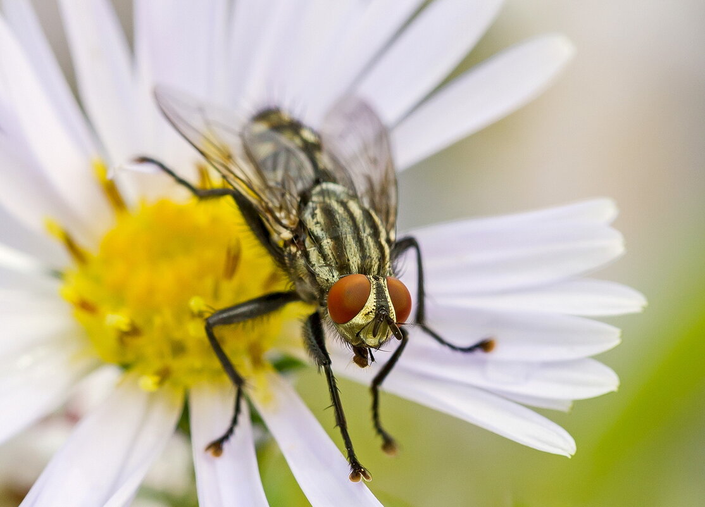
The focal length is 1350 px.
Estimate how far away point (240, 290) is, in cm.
4.2
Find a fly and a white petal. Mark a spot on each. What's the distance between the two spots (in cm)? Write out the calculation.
Fly: at (314, 232), depth: about 4.0 cm
White petal: at (475, 409), depth: about 3.7 cm
Offset across the image: about 0.7 cm
Depth offset = 4.0 - 3.7 = 0.3 cm
Distance = sqrt(offset across the image^2 + depth offset^2) = sqrt(0.7^2 + 0.3^2) = 0.8 cm
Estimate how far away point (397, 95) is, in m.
0.05
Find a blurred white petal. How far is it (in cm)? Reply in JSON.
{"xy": [552, 300], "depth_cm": 4.0}
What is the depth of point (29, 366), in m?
0.04
